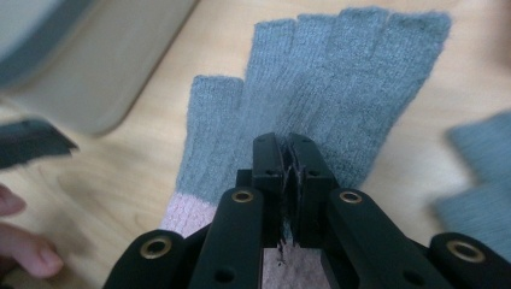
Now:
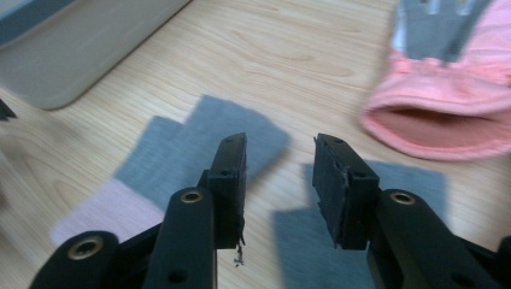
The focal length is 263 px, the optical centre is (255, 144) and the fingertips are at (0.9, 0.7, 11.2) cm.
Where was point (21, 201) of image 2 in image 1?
[103, 246]
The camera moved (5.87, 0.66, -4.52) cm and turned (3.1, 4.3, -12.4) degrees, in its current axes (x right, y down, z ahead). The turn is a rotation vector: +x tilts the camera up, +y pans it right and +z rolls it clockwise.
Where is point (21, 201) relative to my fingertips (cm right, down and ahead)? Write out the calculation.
In image 1: (103, 246)
Lens distortion: small
With the camera's turn undone = (103, 246) rotated by (-3.1, -4.3, 12.4) degrees = (50, 228)
Disparity in x = 50 − 21 = 29 px
Pixels from centre = 50 − 255 = -205 px
Depth = (focal length × move right − pixels from centre × move ahead) ÷ disparity = (263 × 5.87 − (-205) × (-4.52)) ÷ 29 = (1543.81 − 926.6) ÷ 29 = 617.21 ÷ 29 = 21.3 cm
Right of the camera ≈ -19.2 cm
Down from the camera ≈ 4.7 cm
Offset = (right, down, depth) − fingertips = (-19.2, 4.7, 21.3) − (0.9, 0.7, 11.2) = (-20.1, 4.0, 10.1) cm
Between the fingers? no
